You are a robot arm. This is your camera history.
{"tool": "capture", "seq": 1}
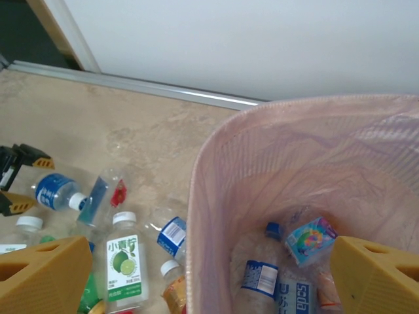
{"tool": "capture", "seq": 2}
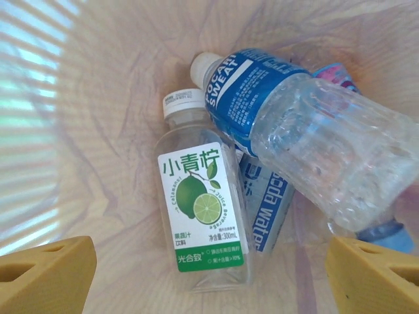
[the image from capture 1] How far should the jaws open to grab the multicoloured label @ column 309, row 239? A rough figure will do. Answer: About 4 cm.
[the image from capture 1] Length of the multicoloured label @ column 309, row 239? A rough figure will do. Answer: About 7 cm.
